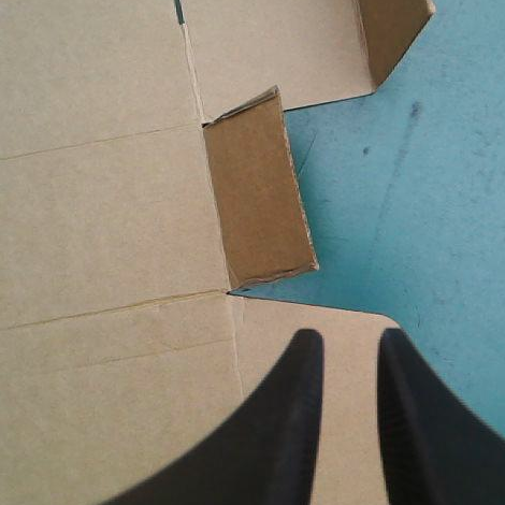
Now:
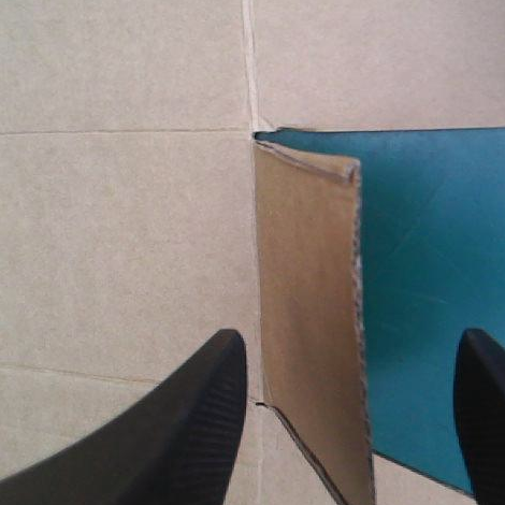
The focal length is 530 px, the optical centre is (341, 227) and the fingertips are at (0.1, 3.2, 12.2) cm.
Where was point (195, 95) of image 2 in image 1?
[161, 109]
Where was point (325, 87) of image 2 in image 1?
[242, 93]
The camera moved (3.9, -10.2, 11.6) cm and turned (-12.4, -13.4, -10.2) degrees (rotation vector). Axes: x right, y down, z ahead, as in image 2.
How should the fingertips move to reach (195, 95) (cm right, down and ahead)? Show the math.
In image 1: (161, 109)
Lens distortion: small
Corrected for the turn = (161, 109) rotated by (12.4, 13.4, 10.2) degrees = (317, -31)
Parallax in y = -31 − 95 = -126 px
Pixels from centre = -31 − 227 = -258 px
Depth = (focal length × move down − pixels from centre × move ahead) ÷ parallax = (530 × (-10.2) − (-258) × 11.6) ÷ (-126) = (-5406 − (-2992.8)) ÷ (-126) = -2413.2 ÷ (-126) = 19.2 cm
Right of the camera = (x − centre x) × depth ÷ focal length = (195 − 341) × 19.2 ÷ 530 = -5.3 cm
Down from the camera = (y − centre y) × depth ÷ focal length = (95 − 227) × 19.2 ÷ 530 = -4.8 cm
From the fingertips = (right, down, depth) − fingertips = (-5.3, -4.8, 19.2) − (0.1, 3.2, 12.2) = (-5.4, -8.0, 7.0) cm
Between the fingers? no
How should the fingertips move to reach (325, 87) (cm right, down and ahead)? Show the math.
In image 1: (242, 93)
Lens distortion: small
Corrected for the turn = (242, 93) rotated by (12.4, 13.4, 10.2) degrees = (402, -42)
Parallax in y = -42 − 87 = -129 px
Pixels from centre = -42 − 227 = -269 px
Depth = (focal length × move down − pixels from centre × move ahead) ÷ parallax = (530 × (-10.2) − (-269) × 11.6) ÷ (-129) = (-5406 − (-3120.4)) ÷ (-129) = -2285.6 ÷ (-129) = 17.7 cm
Right of the camera = (x − centre x) × depth ÷ focal length = (325 − 341) × 17.7 ÷ 530 = -0.5 cm
Down from the camera = (y − centre y) × depth ÷ focal length = (87 − 227) × 17.7 ÷ 530 = -4.7 cm
From the fingertips = (right, down, depth) − fingertips = (-0.5, -4.7, 17.7) − (0.1, 3.2, 12.2) = (-0.6, -7.9, 5.5) cm
Between the fingers? no
